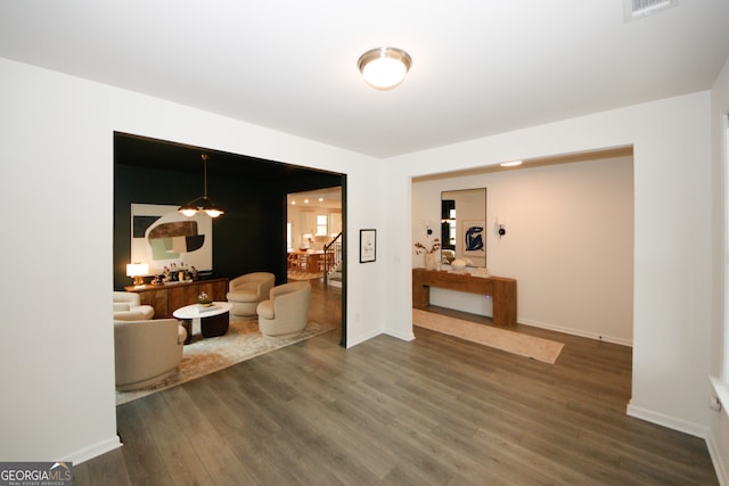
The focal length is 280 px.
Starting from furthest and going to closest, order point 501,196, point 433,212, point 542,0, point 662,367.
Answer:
1. point 433,212
2. point 501,196
3. point 662,367
4. point 542,0

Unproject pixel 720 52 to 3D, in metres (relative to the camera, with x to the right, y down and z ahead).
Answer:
(2.22, -1.19, 1.75)

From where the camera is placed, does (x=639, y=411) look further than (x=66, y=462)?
Yes

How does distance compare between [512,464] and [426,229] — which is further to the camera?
[426,229]

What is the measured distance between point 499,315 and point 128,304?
6026 mm

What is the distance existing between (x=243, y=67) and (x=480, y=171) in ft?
15.0

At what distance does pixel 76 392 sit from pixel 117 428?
0.59m

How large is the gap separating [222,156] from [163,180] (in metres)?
2.00

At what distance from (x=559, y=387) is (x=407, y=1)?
12.1 ft

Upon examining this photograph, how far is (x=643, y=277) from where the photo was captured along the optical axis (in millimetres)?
2477

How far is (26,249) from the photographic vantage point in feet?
6.16

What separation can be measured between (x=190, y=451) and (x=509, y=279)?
497 cm

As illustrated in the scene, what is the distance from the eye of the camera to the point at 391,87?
1.81 metres

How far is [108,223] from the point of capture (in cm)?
219

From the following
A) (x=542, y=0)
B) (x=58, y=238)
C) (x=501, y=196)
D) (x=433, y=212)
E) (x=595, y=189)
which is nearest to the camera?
(x=542, y=0)

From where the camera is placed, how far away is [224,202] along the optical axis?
6.36 meters

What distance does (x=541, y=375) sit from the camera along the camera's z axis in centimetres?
326

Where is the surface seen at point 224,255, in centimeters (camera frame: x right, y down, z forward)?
(-318, 29, 640)

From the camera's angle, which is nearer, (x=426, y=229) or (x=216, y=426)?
(x=216, y=426)

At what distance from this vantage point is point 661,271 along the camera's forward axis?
2395 millimetres

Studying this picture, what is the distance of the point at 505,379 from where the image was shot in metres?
3.17

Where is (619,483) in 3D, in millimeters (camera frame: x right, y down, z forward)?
(1679, 1585, 1854)

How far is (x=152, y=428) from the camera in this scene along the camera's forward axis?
2389 mm
